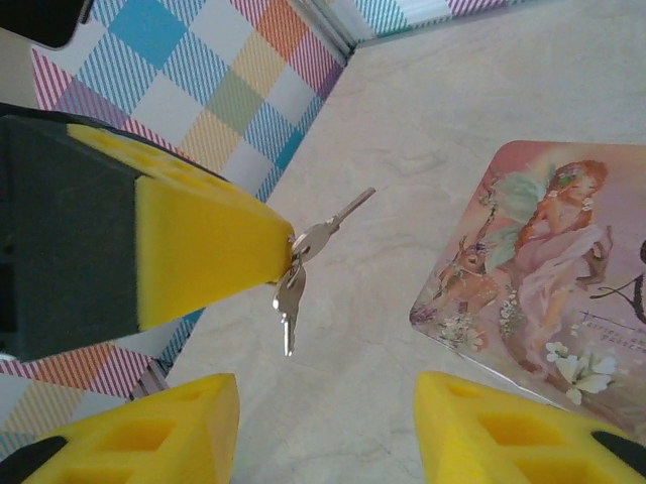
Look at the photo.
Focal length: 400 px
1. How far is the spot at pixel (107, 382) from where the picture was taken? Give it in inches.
I'd estimate 27.2 inches.
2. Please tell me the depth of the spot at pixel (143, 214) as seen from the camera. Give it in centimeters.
Somewhere near 8.6 centimeters.
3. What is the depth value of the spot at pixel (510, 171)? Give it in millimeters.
The camera is 315 millimeters from the spot at pixel (510, 171).
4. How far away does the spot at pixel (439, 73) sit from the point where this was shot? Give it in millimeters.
569 millimeters.
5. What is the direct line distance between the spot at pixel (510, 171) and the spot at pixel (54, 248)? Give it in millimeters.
I get 316 millimeters.
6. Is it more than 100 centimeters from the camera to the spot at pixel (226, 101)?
no
